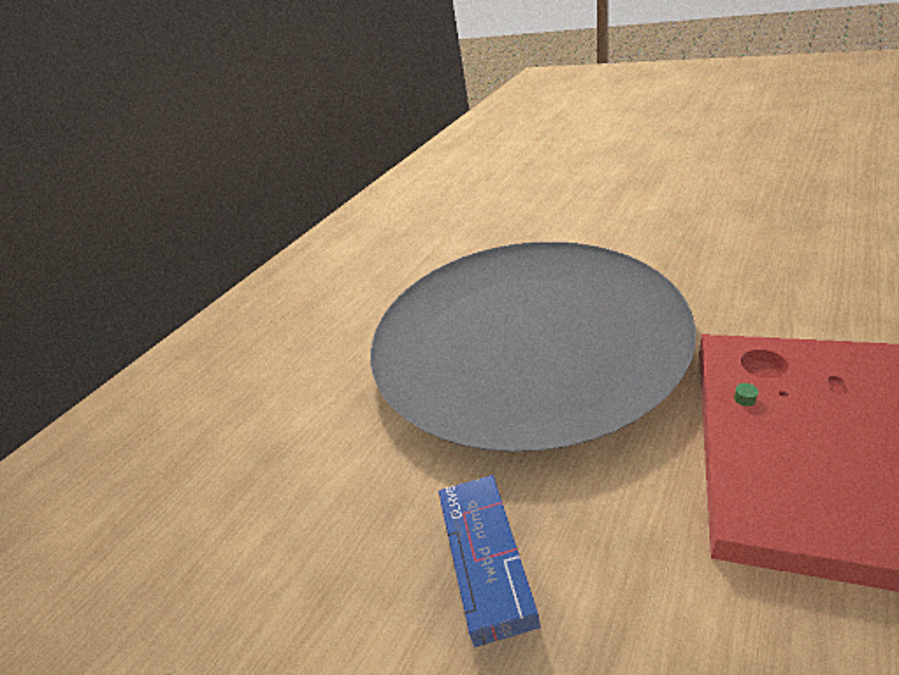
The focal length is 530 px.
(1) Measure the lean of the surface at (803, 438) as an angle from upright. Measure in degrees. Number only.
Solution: 90
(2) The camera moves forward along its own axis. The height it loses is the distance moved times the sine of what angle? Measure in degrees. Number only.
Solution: 39
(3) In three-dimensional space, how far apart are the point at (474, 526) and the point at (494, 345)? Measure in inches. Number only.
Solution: 7
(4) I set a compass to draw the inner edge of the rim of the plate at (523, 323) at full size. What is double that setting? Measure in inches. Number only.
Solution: 10
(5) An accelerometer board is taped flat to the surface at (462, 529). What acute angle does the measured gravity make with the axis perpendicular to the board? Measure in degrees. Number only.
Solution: 0
